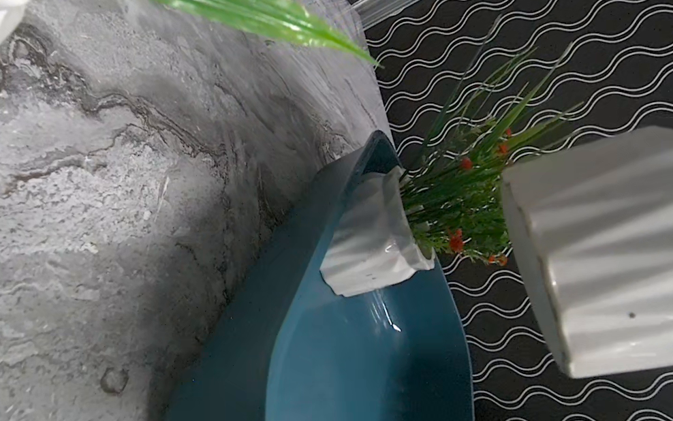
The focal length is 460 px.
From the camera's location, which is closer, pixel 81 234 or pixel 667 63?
pixel 81 234

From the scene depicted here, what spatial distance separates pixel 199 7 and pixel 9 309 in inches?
4.86

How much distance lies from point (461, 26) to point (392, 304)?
555 millimetres

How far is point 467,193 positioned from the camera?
0.33 metres

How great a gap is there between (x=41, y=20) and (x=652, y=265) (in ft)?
0.89

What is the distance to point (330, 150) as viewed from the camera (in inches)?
19.93

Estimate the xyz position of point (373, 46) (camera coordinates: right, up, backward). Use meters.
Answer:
(0.062, 0.295, -0.917)

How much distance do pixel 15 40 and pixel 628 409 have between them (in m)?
0.80

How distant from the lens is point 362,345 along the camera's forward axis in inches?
16.37

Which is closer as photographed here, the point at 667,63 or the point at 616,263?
the point at 616,263

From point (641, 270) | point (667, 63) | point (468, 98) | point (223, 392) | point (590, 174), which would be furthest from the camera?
point (468, 98)

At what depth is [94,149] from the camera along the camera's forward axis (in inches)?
7.94

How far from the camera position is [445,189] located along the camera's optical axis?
337mm

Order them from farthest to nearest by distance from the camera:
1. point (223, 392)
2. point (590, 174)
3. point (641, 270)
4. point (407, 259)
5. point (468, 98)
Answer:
point (468, 98), point (407, 259), point (590, 174), point (641, 270), point (223, 392)

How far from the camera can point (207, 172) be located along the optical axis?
0.925ft

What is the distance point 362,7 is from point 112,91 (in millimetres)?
743

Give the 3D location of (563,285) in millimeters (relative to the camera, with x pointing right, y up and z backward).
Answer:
(89, -29, -204)

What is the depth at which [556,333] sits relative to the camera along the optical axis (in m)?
0.21

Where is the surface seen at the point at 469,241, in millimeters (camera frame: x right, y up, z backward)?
(90, -21, -344)

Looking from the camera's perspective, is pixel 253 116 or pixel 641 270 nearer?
pixel 641 270

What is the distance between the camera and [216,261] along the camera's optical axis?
0.27 metres

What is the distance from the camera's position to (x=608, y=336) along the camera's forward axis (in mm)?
203

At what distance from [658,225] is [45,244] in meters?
0.24
